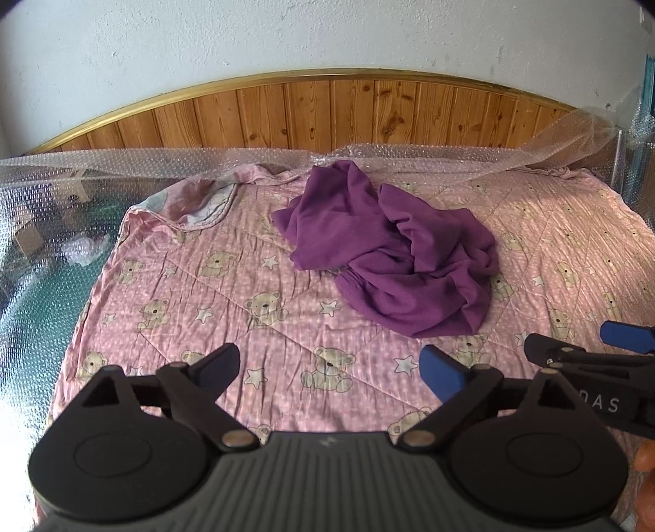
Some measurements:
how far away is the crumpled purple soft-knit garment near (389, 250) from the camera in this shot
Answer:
The distance between the camera and the crumpled purple soft-knit garment near (389, 250) comes out to 37.5 cm.
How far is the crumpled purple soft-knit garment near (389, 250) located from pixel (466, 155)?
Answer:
The segment joining the crumpled purple soft-knit garment near (389, 250) and pixel (466, 155) has a length of 41.5 cm.
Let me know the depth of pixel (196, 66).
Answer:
The estimated depth of pixel (196, 66) from the camera is 42.6 cm.
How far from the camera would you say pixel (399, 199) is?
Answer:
From where the picture was taken, pixel (399, 199) is about 41.7 cm away.
